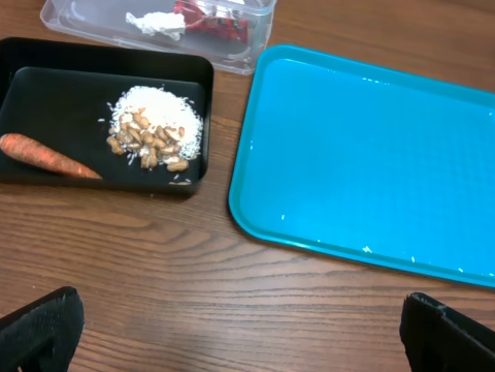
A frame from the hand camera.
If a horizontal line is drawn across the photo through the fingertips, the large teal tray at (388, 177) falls above it.
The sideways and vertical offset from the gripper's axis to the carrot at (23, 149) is 23.0cm left and 4.6cm down.
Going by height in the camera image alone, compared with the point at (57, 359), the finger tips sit higher.
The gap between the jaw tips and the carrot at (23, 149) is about 34.9cm.
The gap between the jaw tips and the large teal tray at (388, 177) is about 40.0cm.
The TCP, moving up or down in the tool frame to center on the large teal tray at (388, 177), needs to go 11.1cm down.
